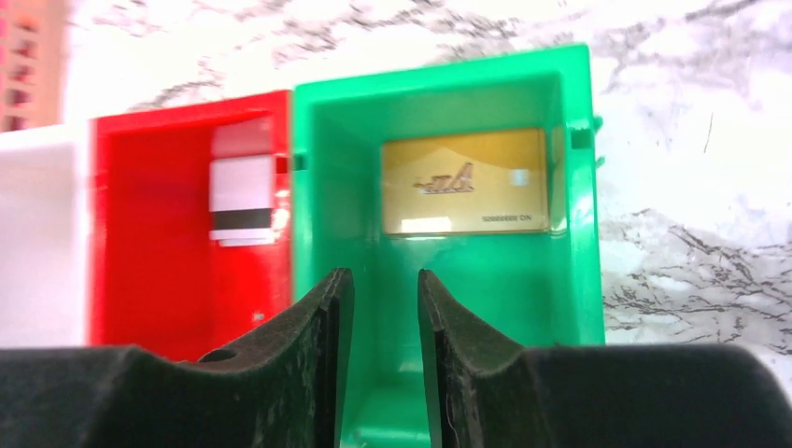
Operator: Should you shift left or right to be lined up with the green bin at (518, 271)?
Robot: right
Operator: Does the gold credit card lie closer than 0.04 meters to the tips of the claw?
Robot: no
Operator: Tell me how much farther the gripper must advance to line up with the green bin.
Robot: 0.040 meters
